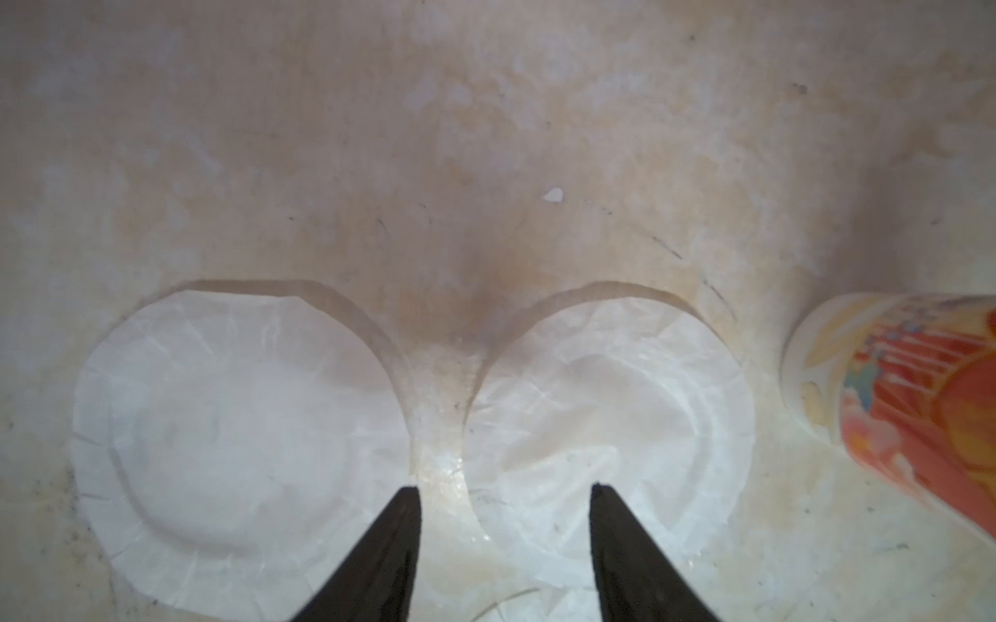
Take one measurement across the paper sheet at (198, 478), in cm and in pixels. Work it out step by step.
Physical size ≈ 12.6 cm
Edge pixels: (119, 571), (335, 320)
Size in the image = sqrt((335 - 119)^2 + (571 - 320)^2) = 331 px
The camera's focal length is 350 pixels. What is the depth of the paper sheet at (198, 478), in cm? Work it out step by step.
Distance from the camera = focal length * physical size / size in the image = 350 * 12.6 / 331 = 13.3 cm
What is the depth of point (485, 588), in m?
0.147
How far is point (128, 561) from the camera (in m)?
0.134
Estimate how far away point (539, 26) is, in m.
0.124
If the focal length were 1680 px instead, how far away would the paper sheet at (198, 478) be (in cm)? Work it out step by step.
Distance from the camera = focal length * physical size / size in the image = 1680 * 12.6 / 331 = 64.0 cm
